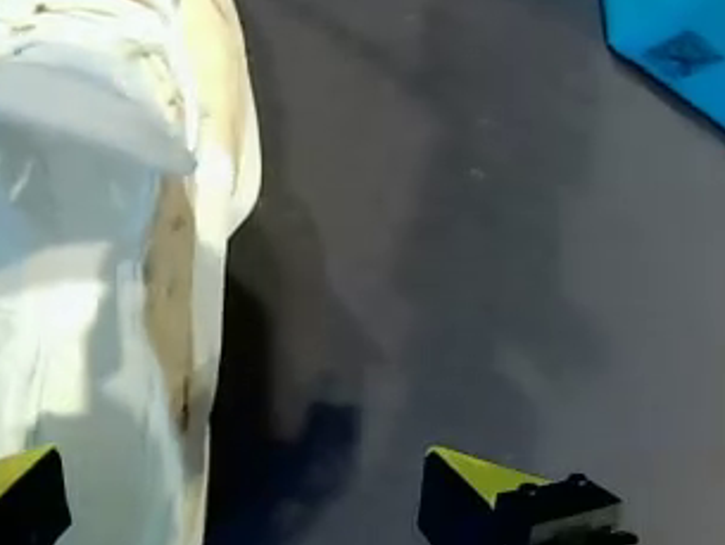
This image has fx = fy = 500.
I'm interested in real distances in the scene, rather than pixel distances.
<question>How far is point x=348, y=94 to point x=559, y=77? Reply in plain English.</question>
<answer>Just about 134 mm.</answer>
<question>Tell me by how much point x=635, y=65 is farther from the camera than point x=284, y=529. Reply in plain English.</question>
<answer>The gap is 85 mm.</answer>
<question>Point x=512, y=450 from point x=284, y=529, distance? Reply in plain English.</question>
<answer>roughly 119 mm</answer>
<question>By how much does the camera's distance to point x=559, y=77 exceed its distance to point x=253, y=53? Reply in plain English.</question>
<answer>54 mm, approximately.</answer>
